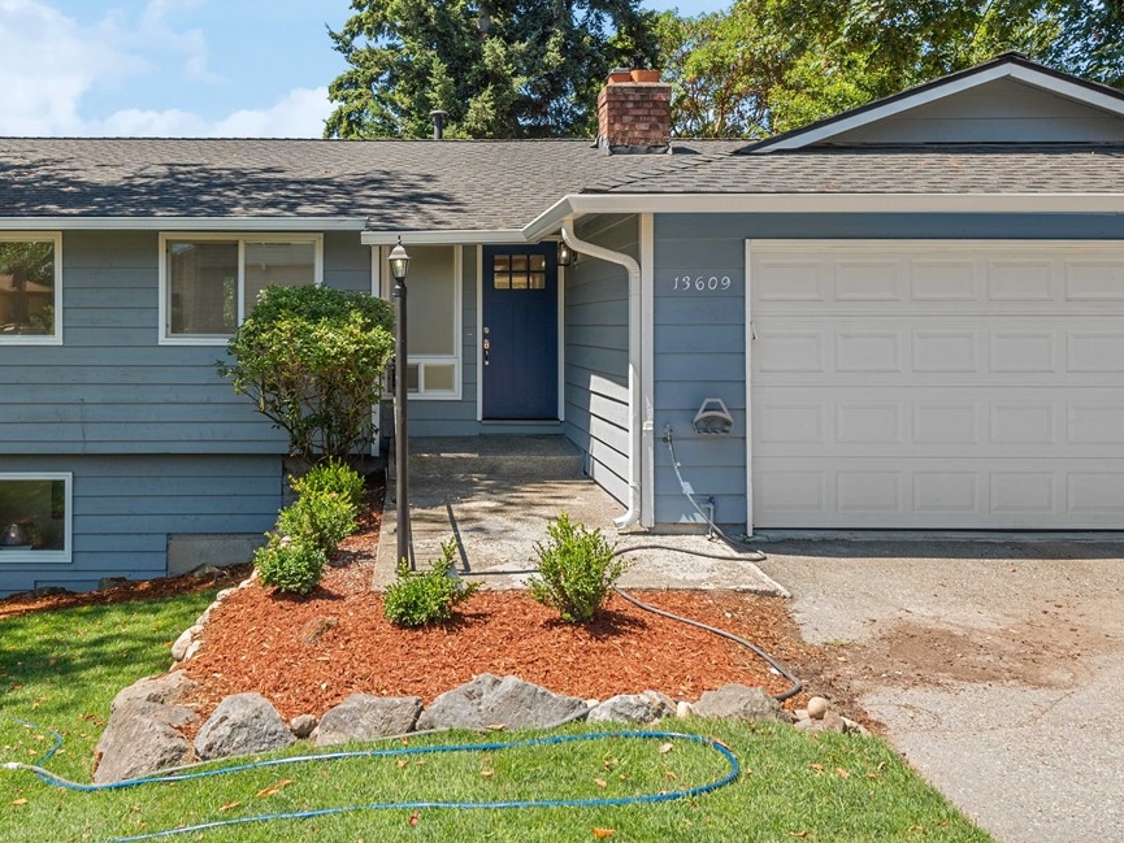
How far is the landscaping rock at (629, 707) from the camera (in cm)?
457.0
